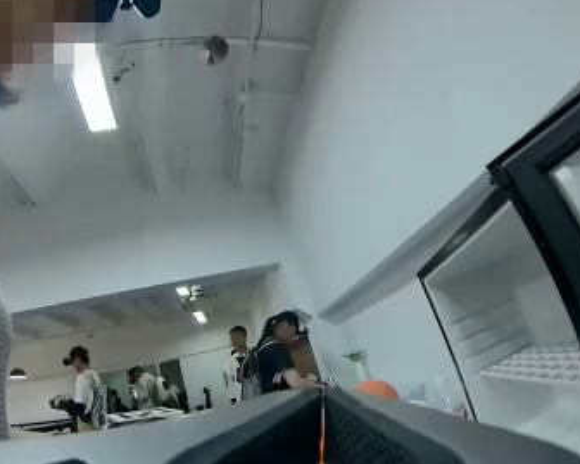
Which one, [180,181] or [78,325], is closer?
[180,181]

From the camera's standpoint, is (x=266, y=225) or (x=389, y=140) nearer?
(x=389, y=140)

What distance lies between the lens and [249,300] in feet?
15.658

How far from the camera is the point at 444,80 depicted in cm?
80.2

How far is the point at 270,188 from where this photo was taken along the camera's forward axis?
307.1 centimetres

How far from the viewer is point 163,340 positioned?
446.6cm

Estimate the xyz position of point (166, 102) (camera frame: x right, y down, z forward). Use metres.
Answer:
(-1.045, -1.104, 2.058)

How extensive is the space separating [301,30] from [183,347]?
4.983 m

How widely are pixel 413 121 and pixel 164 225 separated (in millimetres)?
2447

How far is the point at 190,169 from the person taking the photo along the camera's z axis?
281.4cm

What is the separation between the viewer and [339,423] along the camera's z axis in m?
0.082

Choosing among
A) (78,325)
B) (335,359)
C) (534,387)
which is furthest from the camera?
(78,325)

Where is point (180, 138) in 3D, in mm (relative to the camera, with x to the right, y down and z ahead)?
(-1057, -909, 2433)

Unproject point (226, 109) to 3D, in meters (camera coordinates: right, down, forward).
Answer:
(-0.576, -1.113, 2.294)

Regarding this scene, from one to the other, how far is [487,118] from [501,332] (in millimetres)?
654

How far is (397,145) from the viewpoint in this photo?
111.5 cm

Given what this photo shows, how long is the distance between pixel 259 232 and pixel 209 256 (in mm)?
576

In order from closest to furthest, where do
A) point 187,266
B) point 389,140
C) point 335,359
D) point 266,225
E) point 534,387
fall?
point 534,387 → point 389,140 → point 335,359 → point 187,266 → point 266,225

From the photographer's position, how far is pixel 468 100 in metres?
0.726

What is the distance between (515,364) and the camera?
34.4 cm

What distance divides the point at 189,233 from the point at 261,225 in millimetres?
757

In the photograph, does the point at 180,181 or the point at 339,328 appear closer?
the point at 339,328

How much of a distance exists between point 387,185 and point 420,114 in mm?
373
